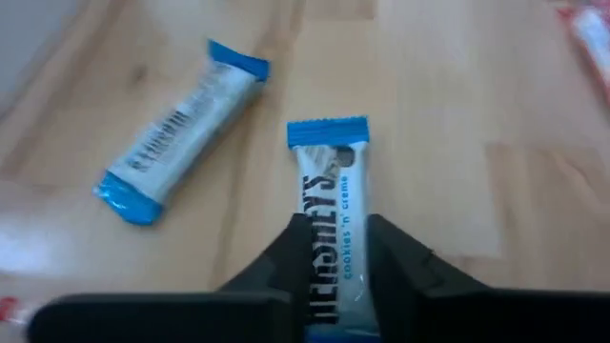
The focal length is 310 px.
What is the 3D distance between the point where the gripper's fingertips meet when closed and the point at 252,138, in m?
0.04

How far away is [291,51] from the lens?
136 mm

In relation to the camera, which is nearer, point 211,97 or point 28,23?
point 211,97

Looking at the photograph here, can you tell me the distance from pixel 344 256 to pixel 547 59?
0.371 ft

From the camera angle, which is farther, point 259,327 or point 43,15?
point 43,15

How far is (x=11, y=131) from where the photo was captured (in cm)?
13.4

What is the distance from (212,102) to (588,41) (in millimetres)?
150

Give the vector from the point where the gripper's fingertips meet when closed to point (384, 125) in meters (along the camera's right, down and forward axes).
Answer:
(0.017, -0.037, 0.001)

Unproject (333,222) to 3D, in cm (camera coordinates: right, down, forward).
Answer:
(0.7, 1.4, 8.9)

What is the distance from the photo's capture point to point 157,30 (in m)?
0.15

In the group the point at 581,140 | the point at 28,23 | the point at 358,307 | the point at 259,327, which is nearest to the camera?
the point at 259,327

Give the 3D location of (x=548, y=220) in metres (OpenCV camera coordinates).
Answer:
(0.072, 0.014, 0.091)

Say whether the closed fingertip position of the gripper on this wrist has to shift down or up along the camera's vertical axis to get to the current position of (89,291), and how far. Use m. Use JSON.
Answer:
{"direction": "down", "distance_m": 0.019}

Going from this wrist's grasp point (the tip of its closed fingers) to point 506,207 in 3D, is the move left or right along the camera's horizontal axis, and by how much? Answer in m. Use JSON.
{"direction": "right", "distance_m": 0.051}

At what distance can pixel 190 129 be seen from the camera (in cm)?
11.4

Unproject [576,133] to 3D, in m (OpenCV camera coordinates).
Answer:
(0.093, -0.014, 0.105)

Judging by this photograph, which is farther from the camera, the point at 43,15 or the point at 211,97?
the point at 43,15

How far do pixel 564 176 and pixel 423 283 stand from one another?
7.4 cm

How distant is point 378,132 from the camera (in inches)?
4.28

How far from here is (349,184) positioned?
9.3 cm

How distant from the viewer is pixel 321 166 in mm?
95

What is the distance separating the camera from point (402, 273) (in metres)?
0.07

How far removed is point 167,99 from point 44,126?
0.06 meters

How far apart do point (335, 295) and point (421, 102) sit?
0.248ft

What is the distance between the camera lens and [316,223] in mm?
89

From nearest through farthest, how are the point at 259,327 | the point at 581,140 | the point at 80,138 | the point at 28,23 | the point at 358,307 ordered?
the point at 259,327 < the point at 358,307 < the point at 581,140 < the point at 80,138 < the point at 28,23

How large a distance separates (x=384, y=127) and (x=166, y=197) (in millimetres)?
82
